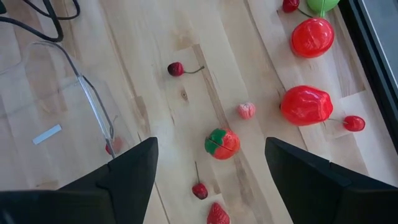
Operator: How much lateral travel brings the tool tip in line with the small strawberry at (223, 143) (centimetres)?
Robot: That's 2.3 cm to the right.
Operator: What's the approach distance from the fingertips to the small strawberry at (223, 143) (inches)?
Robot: About 5.3 in.
